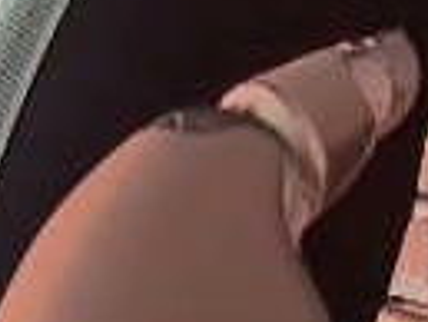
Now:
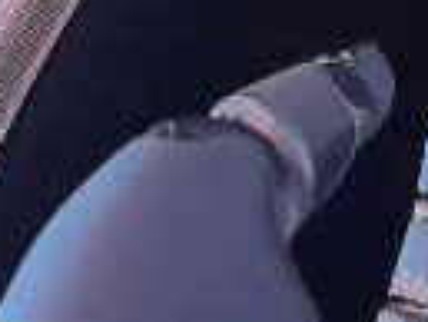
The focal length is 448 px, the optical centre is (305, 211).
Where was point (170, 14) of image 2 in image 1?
[159, 1]
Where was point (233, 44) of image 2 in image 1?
[225, 21]
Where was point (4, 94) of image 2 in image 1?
[0, 104]
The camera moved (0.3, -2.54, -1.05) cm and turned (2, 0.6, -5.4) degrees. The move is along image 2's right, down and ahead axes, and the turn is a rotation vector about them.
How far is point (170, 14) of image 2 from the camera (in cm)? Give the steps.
Same point in image 1: (159, 1)
Lens distortion: too large to triangulate
Estimated depth: about 130.6 cm
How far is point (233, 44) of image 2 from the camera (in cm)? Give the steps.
Same point in image 1: (225, 21)
Lens distortion: too large to triangulate
Estimated depth: about 113.4 cm
